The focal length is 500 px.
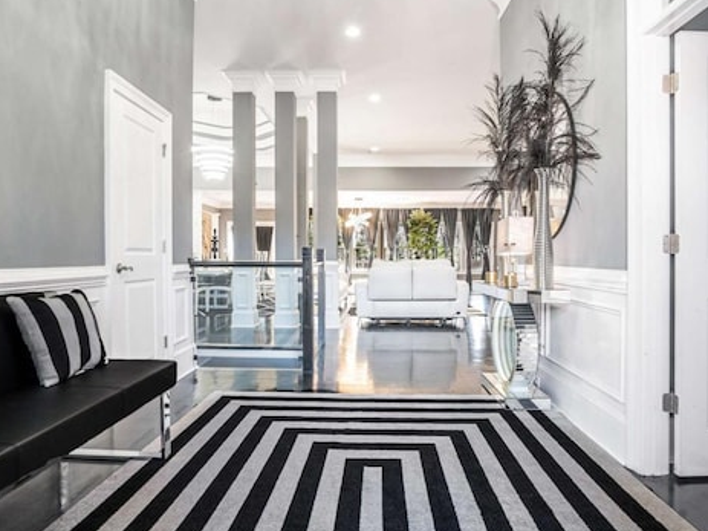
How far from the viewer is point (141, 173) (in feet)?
12.0

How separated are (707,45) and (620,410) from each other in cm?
180

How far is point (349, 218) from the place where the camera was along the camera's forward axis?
50.5ft

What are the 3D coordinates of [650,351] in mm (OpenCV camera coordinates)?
(1386, 399, 2296)

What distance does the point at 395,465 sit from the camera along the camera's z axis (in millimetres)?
2380

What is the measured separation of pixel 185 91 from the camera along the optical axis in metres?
4.41

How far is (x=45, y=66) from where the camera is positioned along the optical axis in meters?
2.52

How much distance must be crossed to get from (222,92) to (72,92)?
5.18 metres

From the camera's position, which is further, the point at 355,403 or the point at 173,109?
the point at 173,109

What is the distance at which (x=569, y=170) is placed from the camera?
10.0 ft

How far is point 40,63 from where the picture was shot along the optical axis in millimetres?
2489

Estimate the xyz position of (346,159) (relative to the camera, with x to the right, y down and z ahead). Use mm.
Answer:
(-168, -2514, 11903)

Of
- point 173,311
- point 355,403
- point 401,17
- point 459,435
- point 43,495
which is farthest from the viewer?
point 401,17

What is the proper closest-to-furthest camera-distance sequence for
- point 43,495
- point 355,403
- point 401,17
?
point 43,495 → point 355,403 → point 401,17

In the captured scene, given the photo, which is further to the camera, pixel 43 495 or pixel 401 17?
pixel 401 17

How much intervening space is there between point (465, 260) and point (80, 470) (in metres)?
13.6

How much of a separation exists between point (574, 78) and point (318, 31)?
3.29 metres

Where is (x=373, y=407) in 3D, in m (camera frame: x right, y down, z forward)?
(0.13, 0.92, 3.28)

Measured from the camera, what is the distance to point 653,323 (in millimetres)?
2285

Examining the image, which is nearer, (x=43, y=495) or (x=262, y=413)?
(x=43, y=495)

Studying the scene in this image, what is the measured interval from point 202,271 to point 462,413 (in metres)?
2.60

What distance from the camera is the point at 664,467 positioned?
7.51 feet

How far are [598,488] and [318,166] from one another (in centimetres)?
568
